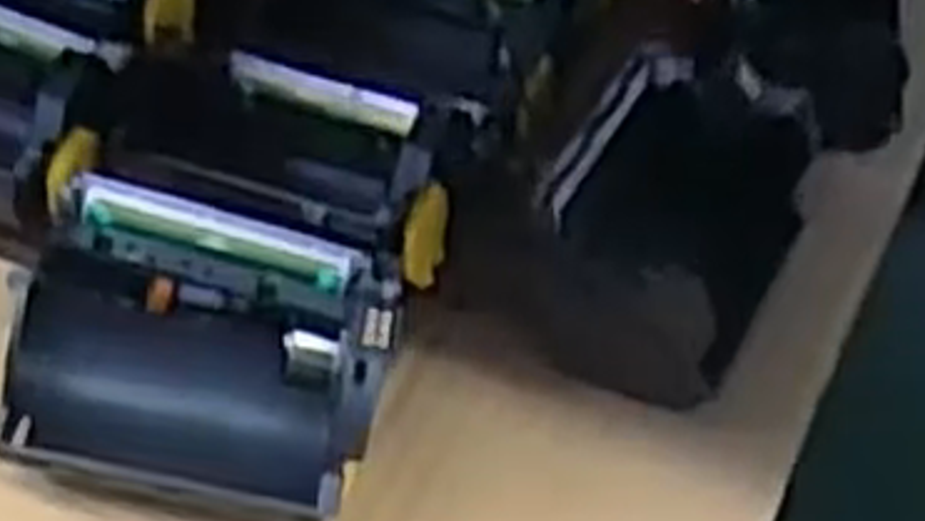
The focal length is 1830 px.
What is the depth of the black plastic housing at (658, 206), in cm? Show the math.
Edge pixels: (647, 50), (698, 402)
True span ≈ 7.5 cm
Apparent span = √((698 − 647)² + (402 − 50)²) = 356 px
Distance from the camera = focal length × true span / apparent span = 1830 × 7.5 / 356 = 38.6 cm
